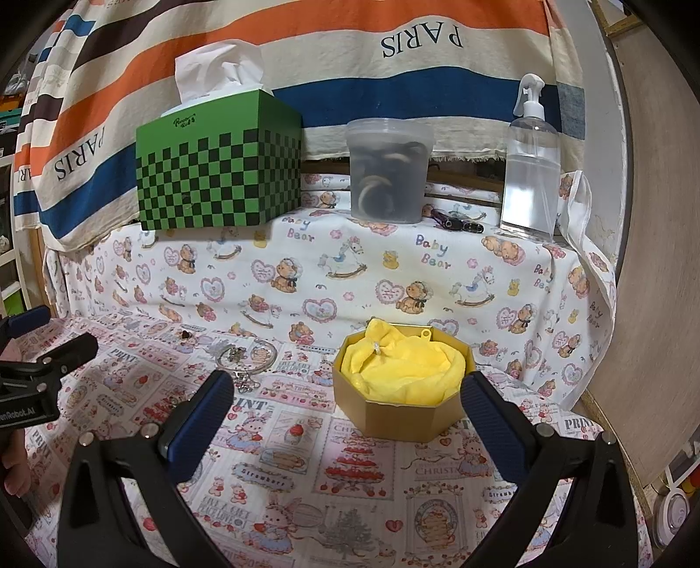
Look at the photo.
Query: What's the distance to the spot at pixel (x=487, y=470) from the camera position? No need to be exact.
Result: About 14 cm from the camera.
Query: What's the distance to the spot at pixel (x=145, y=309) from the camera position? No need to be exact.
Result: About 33 cm from the camera.
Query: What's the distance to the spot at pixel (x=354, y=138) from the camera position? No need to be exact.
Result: About 23 cm from the camera.
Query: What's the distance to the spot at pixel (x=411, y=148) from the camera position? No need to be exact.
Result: About 22 cm from the camera.
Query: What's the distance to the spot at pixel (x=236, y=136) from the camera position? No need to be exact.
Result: About 20 cm from the camera.
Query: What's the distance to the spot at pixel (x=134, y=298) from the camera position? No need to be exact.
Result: About 32 cm from the camera.
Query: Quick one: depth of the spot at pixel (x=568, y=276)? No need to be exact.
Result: Looks like 21 cm.
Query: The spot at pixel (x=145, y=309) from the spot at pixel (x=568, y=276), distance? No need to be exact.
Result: About 56 cm, straight-line.
